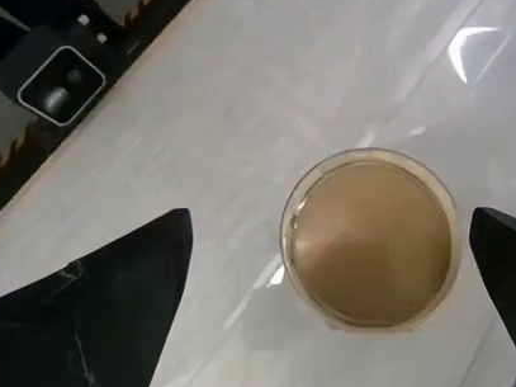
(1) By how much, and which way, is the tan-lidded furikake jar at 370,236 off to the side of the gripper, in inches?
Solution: right by 0.5
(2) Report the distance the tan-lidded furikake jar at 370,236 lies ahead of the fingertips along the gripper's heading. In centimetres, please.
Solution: 2.2
